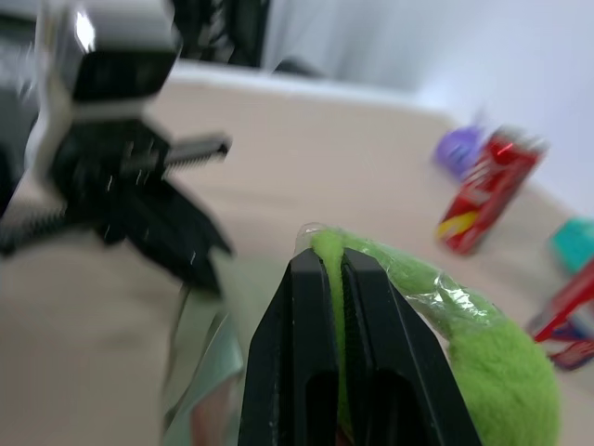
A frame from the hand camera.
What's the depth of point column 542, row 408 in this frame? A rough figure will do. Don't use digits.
eight centimetres
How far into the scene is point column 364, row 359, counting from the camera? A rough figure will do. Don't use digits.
six centimetres
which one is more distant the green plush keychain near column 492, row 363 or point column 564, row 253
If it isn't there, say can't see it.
point column 564, row 253
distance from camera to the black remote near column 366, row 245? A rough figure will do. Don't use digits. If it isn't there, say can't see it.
can't see it
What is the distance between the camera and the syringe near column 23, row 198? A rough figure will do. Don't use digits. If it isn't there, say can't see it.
can't see it
